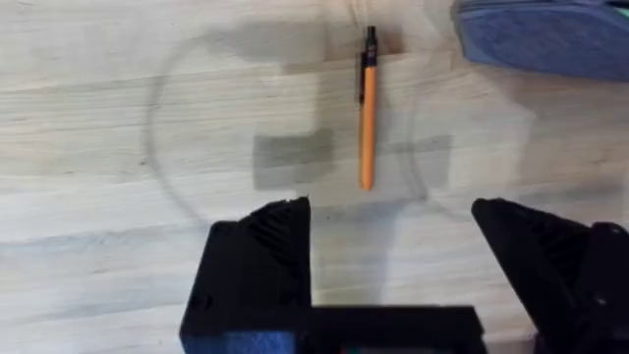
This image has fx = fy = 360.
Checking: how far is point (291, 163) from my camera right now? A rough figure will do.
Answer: 34cm
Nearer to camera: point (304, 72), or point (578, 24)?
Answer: point (578, 24)
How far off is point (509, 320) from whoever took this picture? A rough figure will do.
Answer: 40cm
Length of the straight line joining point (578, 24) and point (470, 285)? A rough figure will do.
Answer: 26cm
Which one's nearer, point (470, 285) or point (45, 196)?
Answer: point (45, 196)
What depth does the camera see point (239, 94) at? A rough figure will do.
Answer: 32cm
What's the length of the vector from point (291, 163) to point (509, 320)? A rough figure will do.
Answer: 31cm
